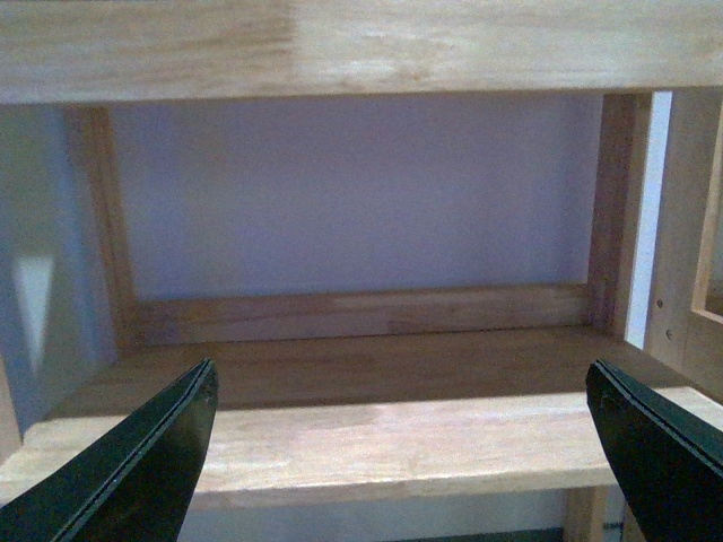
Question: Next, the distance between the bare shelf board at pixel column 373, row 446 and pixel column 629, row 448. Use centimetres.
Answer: 31.0

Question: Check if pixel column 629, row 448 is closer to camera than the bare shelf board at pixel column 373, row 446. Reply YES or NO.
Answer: YES

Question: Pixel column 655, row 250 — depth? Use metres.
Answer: 0.568

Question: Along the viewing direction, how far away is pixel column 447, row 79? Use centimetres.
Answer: 25.9

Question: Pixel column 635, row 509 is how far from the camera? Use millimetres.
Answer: 86

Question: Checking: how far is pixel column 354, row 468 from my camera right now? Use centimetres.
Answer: 34.7

